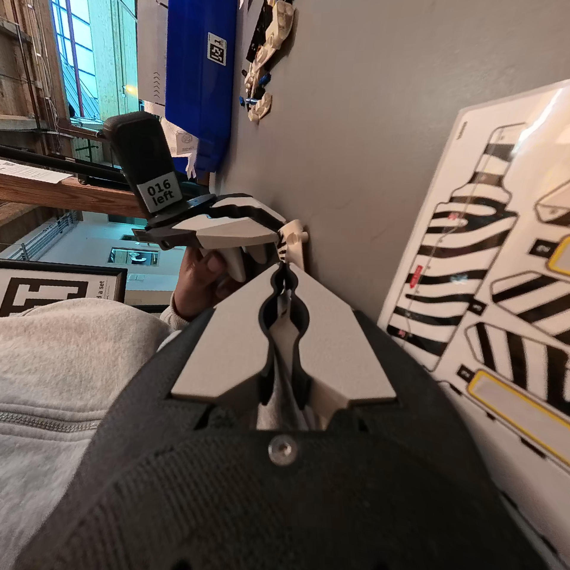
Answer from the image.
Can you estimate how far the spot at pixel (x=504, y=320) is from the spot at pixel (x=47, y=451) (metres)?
roughly 0.284 m
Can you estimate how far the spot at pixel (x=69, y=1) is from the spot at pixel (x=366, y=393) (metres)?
roughly 7.440 m
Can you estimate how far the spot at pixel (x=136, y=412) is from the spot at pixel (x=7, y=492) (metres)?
roughly 0.196 m
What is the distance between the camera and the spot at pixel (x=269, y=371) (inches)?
roughly 2.8 in
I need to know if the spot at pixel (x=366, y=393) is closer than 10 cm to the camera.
yes
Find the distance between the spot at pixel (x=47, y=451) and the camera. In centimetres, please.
roughly 17.7 cm
